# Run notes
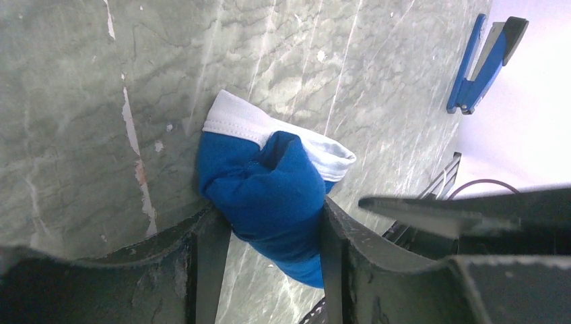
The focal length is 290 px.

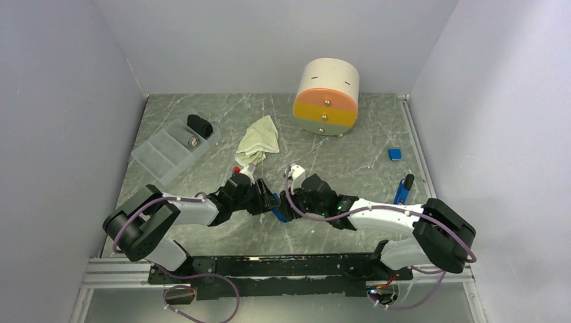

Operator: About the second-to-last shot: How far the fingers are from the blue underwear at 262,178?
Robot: 4.1 cm
